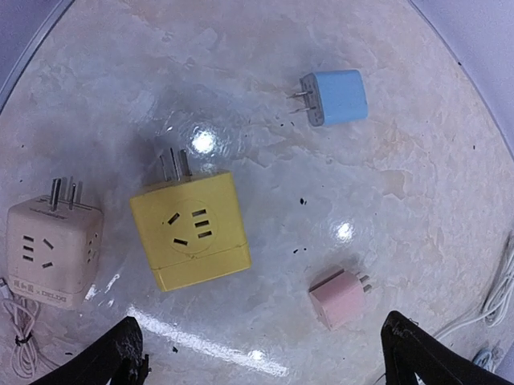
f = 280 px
- What's the minimum gripper opening that fits around the yellow plug cube in centimeters? Reply in plain English.
- A grasp on the yellow plug cube requires a jaw opening of about 5.7 centimetres.
- Estimate the distance that separates the yellow plug cube at pixel (x=188, y=220) and the pink plug at pixel (x=338, y=300). (in centimeters) Reply in plain English.
- Straight-line distance, the yellow plug cube at pixel (x=188, y=220) to the pink plug at pixel (x=338, y=300): 15.2 centimetres.
- So which is further, the yellow plug cube or the pink plug? Reply in plain English.
- Seen from the camera, of the yellow plug cube and the pink plug the further one is the pink plug.
